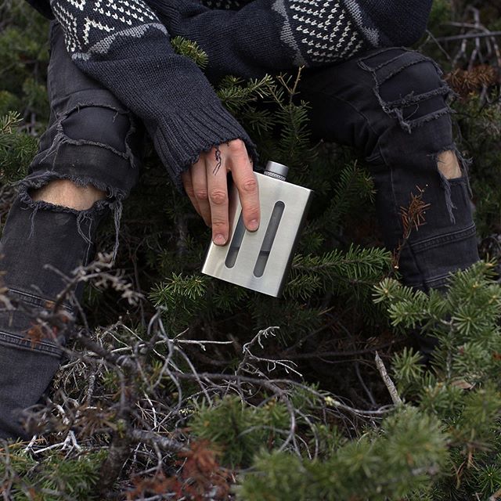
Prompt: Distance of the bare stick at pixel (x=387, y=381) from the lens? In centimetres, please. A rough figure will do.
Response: 93 centimetres.

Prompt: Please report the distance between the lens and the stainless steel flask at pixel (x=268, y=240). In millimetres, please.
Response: 993 millimetres.

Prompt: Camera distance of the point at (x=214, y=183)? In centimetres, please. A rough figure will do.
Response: 99 centimetres.

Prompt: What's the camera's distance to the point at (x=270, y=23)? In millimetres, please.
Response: 1084 millimetres.

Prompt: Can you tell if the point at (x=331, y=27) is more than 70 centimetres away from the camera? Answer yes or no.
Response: Yes.

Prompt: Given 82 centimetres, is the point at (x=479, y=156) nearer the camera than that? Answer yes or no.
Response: No.

